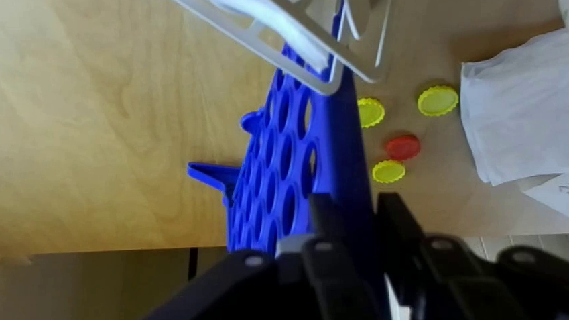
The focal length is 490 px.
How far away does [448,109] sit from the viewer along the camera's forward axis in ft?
1.40

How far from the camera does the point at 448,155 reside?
488 mm

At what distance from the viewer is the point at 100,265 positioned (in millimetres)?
1093

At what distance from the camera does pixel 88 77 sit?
0.38 meters

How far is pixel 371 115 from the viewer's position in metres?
0.43

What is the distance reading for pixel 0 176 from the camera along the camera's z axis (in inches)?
19.11

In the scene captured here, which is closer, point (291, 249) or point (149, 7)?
point (291, 249)

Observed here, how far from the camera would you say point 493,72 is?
0.38m

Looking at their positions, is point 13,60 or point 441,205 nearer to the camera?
point 13,60

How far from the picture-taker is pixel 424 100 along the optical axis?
16.47 inches

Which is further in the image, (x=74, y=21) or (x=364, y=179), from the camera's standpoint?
(x=74, y=21)

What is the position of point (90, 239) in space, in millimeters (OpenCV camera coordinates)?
(-240, 98, 598)

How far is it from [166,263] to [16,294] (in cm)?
52.1

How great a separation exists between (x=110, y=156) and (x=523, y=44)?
1.205 feet

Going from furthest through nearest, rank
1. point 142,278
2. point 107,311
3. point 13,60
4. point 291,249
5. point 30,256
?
point 142,278 > point 107,311 > point 30,256 > point 13,60 > point 291,249

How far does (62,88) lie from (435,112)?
31.3cm

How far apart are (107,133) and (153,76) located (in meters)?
0.09

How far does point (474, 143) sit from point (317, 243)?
0.37 meters

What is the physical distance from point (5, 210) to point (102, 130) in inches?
7.70

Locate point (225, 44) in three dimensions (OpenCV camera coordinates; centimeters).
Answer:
(-4.4, -8.5, 36.4)

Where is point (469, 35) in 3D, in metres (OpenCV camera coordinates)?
(0.136, -0.092, 0.368)

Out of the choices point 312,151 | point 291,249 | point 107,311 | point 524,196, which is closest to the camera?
point 291,249

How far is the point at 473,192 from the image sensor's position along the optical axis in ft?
1.77
